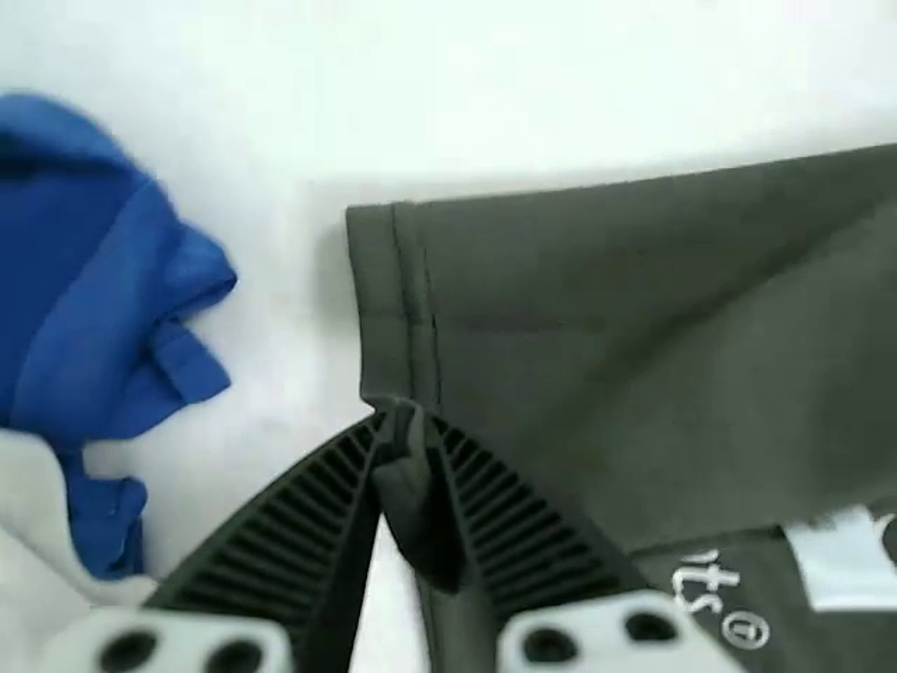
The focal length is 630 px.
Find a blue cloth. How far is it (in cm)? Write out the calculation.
Pixel: (104, 272)
Opposite edges: (117, 147), (117, 576)
Size in pixels = 576 - 147 = 429 px
True size ≈ 10.9 cm
Depth = focal length · true size / size in pixels = 630 · 10.9 / 429 = 16.0 cm
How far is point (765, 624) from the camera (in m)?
0.17
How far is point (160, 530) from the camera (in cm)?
19.7
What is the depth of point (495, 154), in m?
0.17
